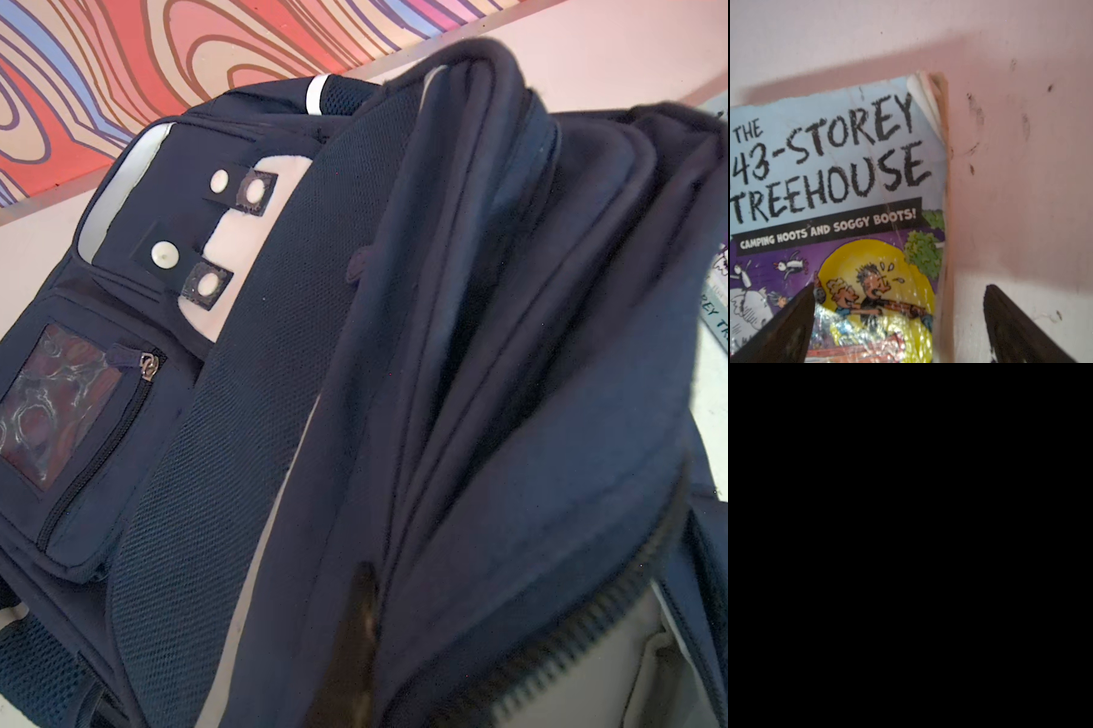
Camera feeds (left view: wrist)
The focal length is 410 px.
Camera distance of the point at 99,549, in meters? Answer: Approx. 0.222 m.
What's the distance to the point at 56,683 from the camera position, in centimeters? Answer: Approx. 21.3 cm.
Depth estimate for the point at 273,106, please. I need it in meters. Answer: Approx. 0.292 m.
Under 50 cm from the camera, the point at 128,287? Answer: Yes.
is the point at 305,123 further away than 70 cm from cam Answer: No.
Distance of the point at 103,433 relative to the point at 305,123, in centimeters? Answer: Approx. 22.5 cm.
